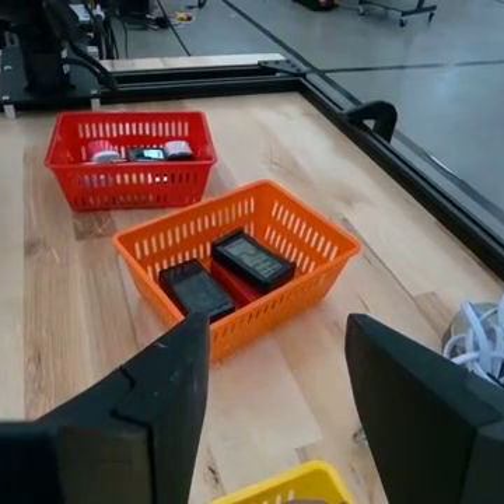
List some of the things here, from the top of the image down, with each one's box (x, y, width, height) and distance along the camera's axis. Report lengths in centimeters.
1. red plastic basket: [45, 112, 171, 99]; 41.8 cm
2. black digital device: [127, 148, 38, 13]; 46.2 cm
3. orange plastic basket: [113, 181, 247, 180]; 40.9 cm
4. black digital device: [211, 228, 84, 65]; 35.5 cm
5. black digital device: [158, 259, 77, 63]; 35.1 cm
6. red box: [210, 259, 53, 49]; 35.4 cm

